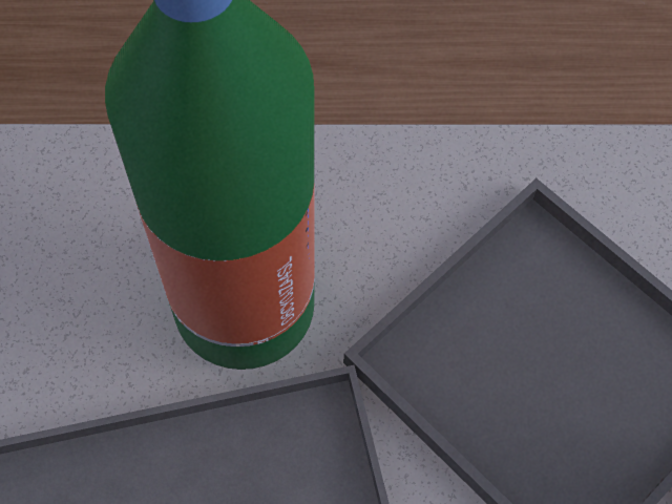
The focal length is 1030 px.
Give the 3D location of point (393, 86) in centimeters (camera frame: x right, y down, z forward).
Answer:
(8.3, -24.0, 150.3)

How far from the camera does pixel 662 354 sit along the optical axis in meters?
0.63

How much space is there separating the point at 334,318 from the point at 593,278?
164 mm

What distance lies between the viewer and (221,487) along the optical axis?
0.59 metres

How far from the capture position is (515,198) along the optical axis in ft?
2.16

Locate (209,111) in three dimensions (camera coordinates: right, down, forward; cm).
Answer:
(-4.9, -5.4, 39.6)

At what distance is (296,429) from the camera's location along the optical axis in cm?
60.5

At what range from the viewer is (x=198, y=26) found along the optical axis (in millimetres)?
372

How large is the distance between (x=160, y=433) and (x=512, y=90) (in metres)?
1.03

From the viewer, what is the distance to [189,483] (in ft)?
1.94

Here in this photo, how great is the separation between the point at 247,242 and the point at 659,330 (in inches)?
11.62

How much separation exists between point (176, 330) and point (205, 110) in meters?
0.26

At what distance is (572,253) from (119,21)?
106.5 centimetres

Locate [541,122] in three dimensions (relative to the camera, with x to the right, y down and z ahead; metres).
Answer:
(0.292, -0.185, 1.481)

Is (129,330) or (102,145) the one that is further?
(102,145)

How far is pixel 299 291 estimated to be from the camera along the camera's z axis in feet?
1.85

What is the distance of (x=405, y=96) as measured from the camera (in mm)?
1496

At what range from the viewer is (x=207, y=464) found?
59.5 cm

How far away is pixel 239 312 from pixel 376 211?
6.37 inches

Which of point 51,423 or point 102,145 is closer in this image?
point 51,423
